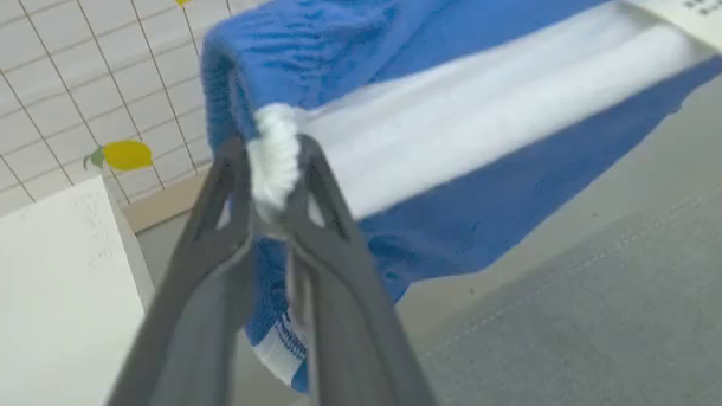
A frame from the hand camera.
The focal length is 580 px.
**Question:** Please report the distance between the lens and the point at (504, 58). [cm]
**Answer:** approx. 13.0 cm

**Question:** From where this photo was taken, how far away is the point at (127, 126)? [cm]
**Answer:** approx. 64.5 cm

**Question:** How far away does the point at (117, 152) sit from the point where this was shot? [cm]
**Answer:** approx. 66.7 cm

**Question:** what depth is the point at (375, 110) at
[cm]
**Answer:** approx. 11.7 cm

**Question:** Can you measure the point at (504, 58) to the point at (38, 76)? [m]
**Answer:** approx. 0.551 m

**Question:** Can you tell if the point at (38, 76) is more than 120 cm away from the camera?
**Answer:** no

